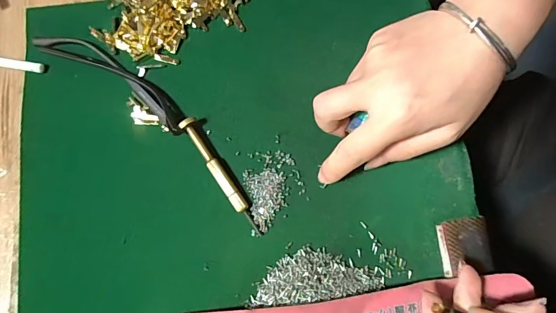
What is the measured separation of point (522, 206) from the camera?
34.8 centimetres

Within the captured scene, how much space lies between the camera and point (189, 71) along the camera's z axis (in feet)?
0.942

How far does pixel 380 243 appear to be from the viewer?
0.846 ft

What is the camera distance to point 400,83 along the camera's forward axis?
0.211 m

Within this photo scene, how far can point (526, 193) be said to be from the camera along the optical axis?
349 mm

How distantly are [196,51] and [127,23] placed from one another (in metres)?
0.057

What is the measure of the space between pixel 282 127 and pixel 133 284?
0.496 feet

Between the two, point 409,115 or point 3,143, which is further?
point 3,143

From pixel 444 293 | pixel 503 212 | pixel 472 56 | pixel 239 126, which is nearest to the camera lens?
pixel 472 56

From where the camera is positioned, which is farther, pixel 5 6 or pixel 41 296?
pixel 5 6

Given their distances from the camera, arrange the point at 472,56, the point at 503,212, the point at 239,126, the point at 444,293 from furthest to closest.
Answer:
the point at 503,212, the point at 239,126, the point at 444,293, the point at 472,56

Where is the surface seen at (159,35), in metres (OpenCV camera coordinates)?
(-0.089, -0.092, 0.286)

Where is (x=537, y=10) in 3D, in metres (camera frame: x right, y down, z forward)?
(0.137, -0.077, 0.200)

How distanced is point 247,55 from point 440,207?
0.178 meters

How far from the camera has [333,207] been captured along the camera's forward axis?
264mm

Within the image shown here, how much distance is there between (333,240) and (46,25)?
0.892ft

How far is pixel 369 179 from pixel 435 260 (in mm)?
69

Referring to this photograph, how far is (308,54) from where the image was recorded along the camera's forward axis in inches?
11.38

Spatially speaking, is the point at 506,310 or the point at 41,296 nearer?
the point at 506,310

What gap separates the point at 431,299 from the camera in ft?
0.712

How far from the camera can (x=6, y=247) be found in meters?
0.263

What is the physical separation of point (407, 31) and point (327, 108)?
0.211ft

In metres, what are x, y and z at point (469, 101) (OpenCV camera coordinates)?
(0.109, -0.031, 0.215)
